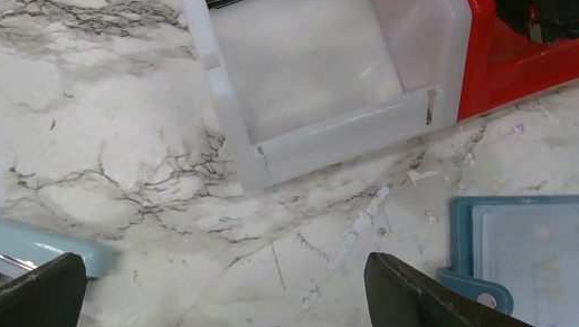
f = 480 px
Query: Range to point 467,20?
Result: about 0.227 m
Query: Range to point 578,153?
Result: about 0.304 m
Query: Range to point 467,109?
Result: about 0.265 m
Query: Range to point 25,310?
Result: about 0.101 m
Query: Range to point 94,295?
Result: about 0.270 m
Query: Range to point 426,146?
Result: about 0.297 m
